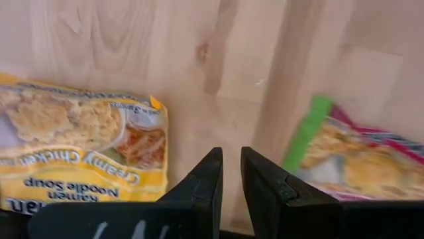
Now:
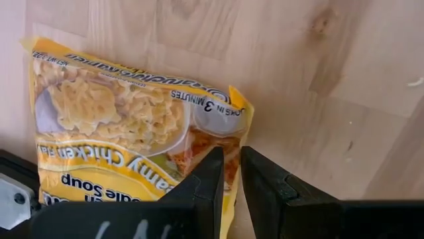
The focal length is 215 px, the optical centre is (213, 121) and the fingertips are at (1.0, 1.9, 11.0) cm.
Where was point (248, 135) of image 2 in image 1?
[169, 126]
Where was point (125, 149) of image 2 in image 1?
[80, 148]
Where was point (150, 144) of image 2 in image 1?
[98, 141]
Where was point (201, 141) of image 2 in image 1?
[135, 134]
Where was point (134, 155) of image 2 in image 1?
[87, 151]
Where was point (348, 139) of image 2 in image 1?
[233, 120]
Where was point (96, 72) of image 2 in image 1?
[49, 94]
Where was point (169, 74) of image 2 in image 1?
[107, 91]
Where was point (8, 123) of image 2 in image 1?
out of view
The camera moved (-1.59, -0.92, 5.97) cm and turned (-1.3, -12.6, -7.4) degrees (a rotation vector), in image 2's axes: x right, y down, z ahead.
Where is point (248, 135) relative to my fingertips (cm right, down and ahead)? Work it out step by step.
Match in image 1: (169, 126)
Lens distortion: small
Corrected for the turn = (169, 126) rotated by (1.3, 12.6, 7.4) degrees = (217, 118)
Shift in x = 217 − 248 = -31 px
Pixels from centre = 217 − 213 = 4 px
Depth = (focal length × move right − pixels from centre × move ahead) / shift = (215 × (-1.59) − 4 × 5.97) / (-31) = (-341.85 − 23.88) / (-31) = -365.73 / (-31) = 11.8 cm
Right of the camera = (x − centre x) × depth / focal length = (248 − 213) × 11.8 / 215 = 1.9 cm
Down from the camera = (y − centre y) × depth / focal length = (135 − 121) × 11.8 / 215 = 0.8 cm
Offset = (right, down, depth) − fingertips = (1.9, 0.8, 11.8) − (1.0, 1.9, 11.0) = (0.9, -1.1, 0.8) cm
Between the fingers? maybe
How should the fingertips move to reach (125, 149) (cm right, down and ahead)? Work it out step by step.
Match in image 1: (80, 148)
Lens distortion: small
Corrected for the turn = (80, 148) rotated by (1.3, 12.6, 7.4) degrees = (137, 128)
Shift in y = 128 − 149 = -21 px
Pixels from centre = 128 − 121 = 7 px
Depth = (focal length × move down − pixels from centre × move ahead) / shift = (215 × (-0.92) − 7 × 5.97) / (-21) = (-197.8 − 41.79) / (-21) = -239.59 / (-21) = 11.4 cm
Right of the camera = (x − centre x) × depth / focal length = (125 − 213) × 11.4 / 215 = -4.7 cm
Down from the camera = (y − centre y) × depth / focal length = (149 − 121) × 11.4 / 215 = 1.5 cm
Offset = (right, down, depth) − fingertips = (-4.7, 1.5, 11.4) − (1.0, 1.9, 11.0) = (-5.7, -0.4, 0.4) cm
Between the fingers? no
